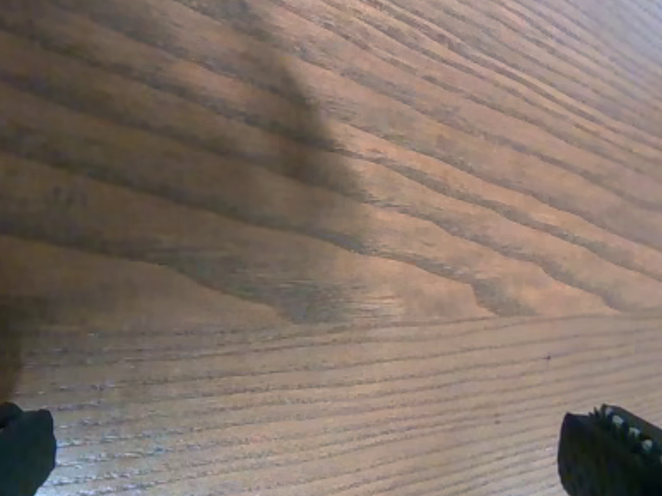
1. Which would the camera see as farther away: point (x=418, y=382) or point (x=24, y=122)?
point (x=418, y=382)
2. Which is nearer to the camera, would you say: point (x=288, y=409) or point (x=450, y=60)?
point (x=288, y=409)
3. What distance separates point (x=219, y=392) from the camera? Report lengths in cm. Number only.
13.4
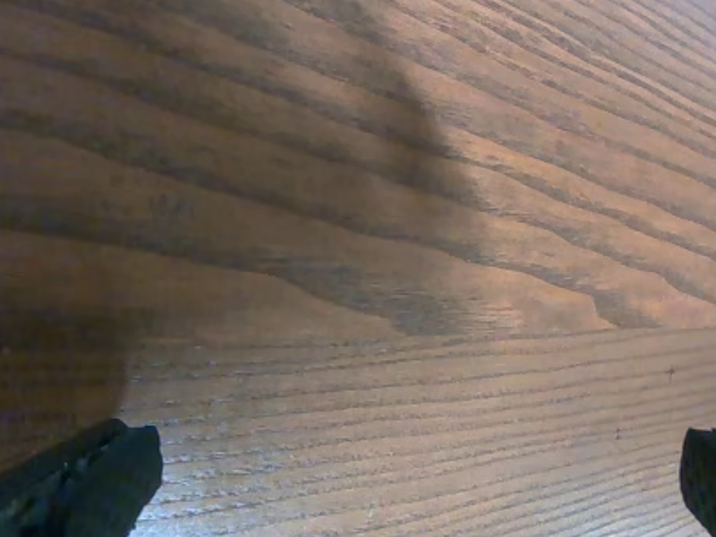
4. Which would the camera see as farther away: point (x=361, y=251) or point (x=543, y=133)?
point (x=543, y=133)
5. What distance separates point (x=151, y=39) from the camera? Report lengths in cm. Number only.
11.6
